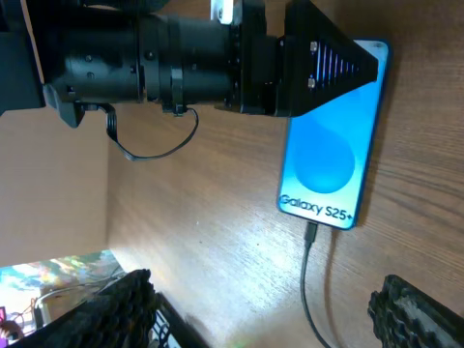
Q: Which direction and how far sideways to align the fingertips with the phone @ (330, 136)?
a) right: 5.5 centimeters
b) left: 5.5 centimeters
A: a
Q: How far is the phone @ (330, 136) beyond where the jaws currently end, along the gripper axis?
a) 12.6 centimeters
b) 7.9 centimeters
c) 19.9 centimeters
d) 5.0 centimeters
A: c
